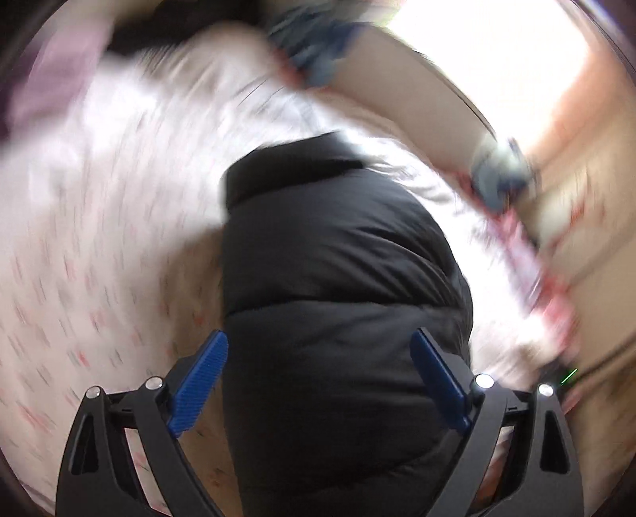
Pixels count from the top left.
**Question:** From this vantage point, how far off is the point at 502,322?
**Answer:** roughly 587 mm

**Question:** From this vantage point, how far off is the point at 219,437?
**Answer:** roughly 174 mm

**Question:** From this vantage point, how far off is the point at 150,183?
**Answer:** roughly 261 mm

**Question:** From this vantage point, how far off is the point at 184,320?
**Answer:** roughly 217 mm

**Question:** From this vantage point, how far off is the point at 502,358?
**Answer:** roughly 499 mm

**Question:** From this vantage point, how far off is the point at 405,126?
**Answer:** roughly 1029 mm

